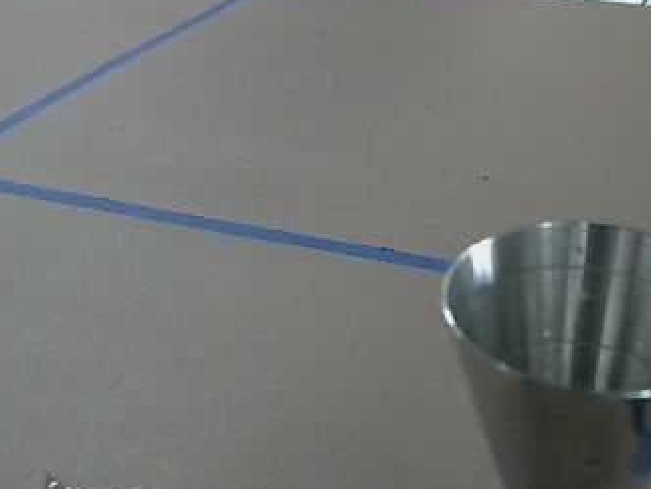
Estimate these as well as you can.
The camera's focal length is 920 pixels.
1. Can you measure the surface at (309, 183) to the surface at (153, 396)? I need it in centimetres. Reply in plain English.
About 15.9 centimeters apart.
2. In the actual world, the surface at (264, 78) is how far from the surface at (640, 347)? I need it in centimetres. Reply in plain English.
roughly 43.2 centimeters
3. So how far away from us is the surface at (557, 428) in this picture? I need it in centimetres. Reply in plain English.
I'd say 13.3 centimeters.
4. Please estimate how far the surface at (557, 428) lies from the surface at (497, 40). I need it in centimetres. Reply in plain English.
They're about 51.3 centimeters apart.
5. Can you tell how far the surface at (264, 78) is from the camera? I need it in centimetres. Reply in plain English.
Looks like 56.2 centimeters.
6. Depth to the surface at (111, 299), please. I need it in centimetres. Reply in plain English.
Looks like 36.4 centimeters.
